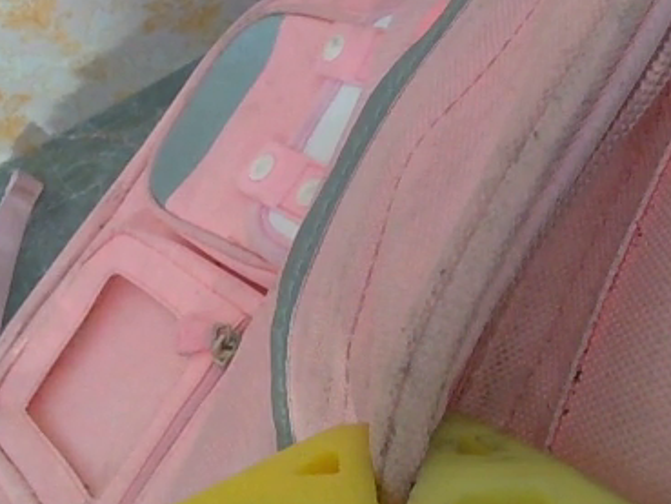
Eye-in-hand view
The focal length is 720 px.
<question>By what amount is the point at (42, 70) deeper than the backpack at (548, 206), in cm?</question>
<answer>35.4</answer>
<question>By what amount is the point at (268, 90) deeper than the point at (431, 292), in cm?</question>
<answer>26.6</answer>
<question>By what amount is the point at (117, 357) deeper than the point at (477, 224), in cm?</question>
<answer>25.6</answer>
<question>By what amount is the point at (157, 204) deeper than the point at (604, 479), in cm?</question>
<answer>27.1</answer>
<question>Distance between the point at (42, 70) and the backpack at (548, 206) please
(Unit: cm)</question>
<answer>42.1</answer>
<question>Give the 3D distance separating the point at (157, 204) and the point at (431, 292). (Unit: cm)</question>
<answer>29.1</answer>
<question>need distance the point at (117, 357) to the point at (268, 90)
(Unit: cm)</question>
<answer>14.3</answer>
